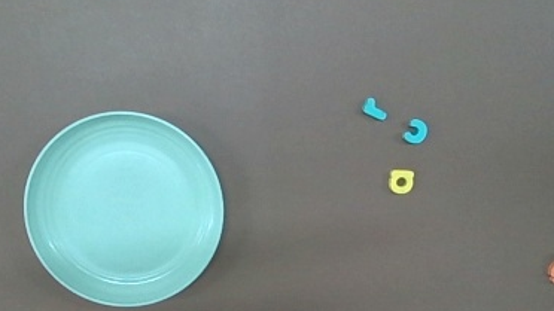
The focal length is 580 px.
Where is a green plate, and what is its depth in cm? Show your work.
Position in the image: (124, 207)
Edge pixels: (24, 209), (224, 209)
Size in the image = 224 - 24 = 200 px
Real size ~ 19.9 cm
Distance = focal length * real size / size in the image = 580 * 19.9 / 200 = 57.7 cm
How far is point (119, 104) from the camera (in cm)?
58.2
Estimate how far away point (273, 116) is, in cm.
59.3
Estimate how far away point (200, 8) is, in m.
0.568
